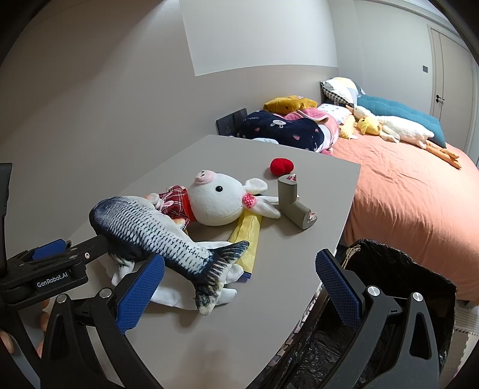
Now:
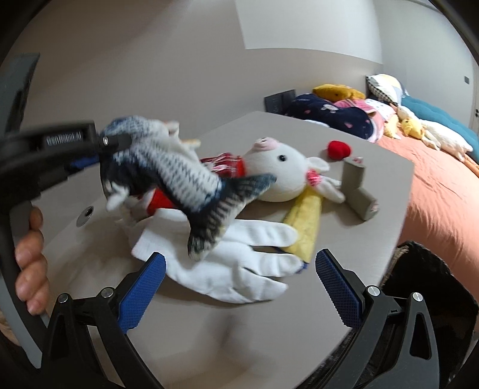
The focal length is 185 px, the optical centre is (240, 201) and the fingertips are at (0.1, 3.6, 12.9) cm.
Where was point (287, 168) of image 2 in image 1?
[224, 197]
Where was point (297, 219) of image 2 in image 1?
[238, 238]
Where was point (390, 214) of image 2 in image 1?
[330, 219]
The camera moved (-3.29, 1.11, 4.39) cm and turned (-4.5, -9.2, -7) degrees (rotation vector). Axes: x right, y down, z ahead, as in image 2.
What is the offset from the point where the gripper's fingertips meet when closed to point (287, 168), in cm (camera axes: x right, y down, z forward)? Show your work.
Same point in image 1: (224, 197)
Lens distortion: small
With the camera's turn undone = (224, 197) rotated by (4.5, 9.2, 7) degrees = (255, 182)
Parallax in x = 255 - 287 = -32 px
Pixels from centre = 255 - 240 = 15 px
Depth = (focal length * move right - pixels from centre * move ahead) / parallax = (185 * (-3.29) - 15 * 4.39) / (-32) = (-608.65 - 65.85) / (-32) = -674.5 / (-32) = 21.1 cm
Right of the camera ~ 5.5 cm
Down from the camera ~ -3.9 cm
Offset = (right, down, depth) - fingertips = (5.5, -3.9, 21.1) - (0.1, 3.6, 12.9) = (5.4, -7.5, 8.2) cm
If I closed now, would that point be between the fingertips? no
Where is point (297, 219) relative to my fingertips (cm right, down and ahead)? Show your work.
Same point in image 1: (238, 238)
Lens distortion: too large to triangulate
Estimated depth ~ 19.8 cm
Right of the camera ~ 6.4 cm
Down from the camera ~ 2.1 cm
Offset = (right, down, depth) - fingertips = (6.4, 2.1, 19.8) - (0.1, 3.6, 12.9) = (6.3, -1.5, 6.9) cm
If I closed now, would that point be between the fingertips? no
